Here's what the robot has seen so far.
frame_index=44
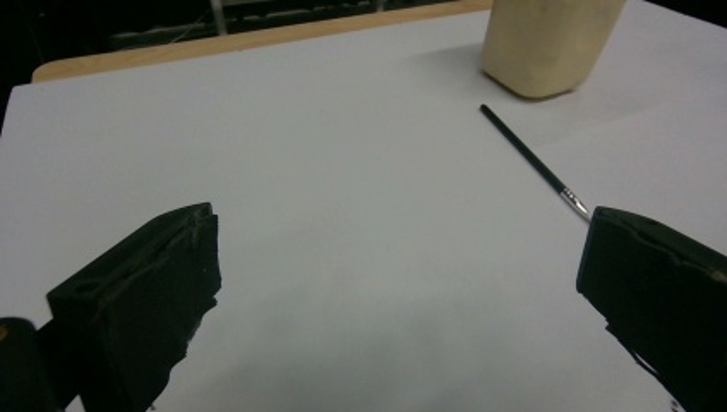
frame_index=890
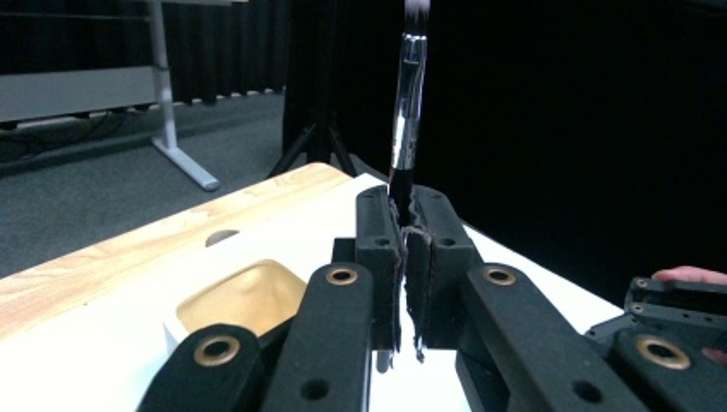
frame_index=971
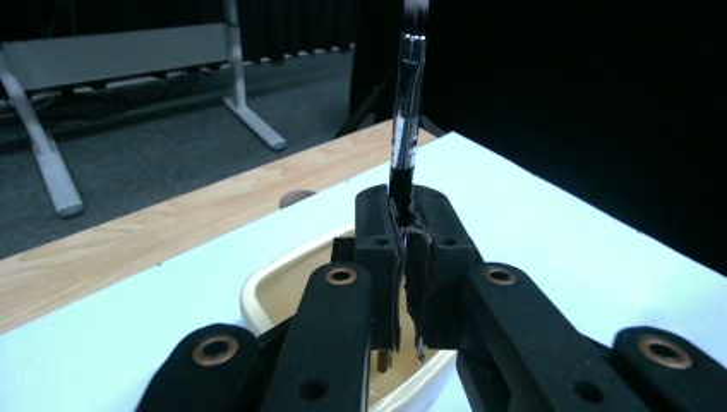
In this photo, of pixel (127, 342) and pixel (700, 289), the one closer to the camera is pixel (127, 342).
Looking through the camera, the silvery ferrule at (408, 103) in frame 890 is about 9.2 centimetres away.
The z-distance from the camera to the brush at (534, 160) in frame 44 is 27.7 centimetres.
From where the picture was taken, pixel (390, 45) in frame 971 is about 135.0 centimetres away.
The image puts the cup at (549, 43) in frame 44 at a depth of 29.9 centimetres.
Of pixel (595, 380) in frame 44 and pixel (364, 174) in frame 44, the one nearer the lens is pixel (595, 380) in frame 44.
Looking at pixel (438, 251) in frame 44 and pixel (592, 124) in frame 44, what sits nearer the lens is pixel (438, 251) in frame 44.
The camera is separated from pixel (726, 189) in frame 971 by 65.8 centimetres.
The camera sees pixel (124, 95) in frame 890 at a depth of 149.1 centimetres.
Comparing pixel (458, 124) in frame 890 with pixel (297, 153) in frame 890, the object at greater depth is pixel (297, 153) in frame 890.
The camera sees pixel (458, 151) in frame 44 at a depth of 28.5 centimetres.
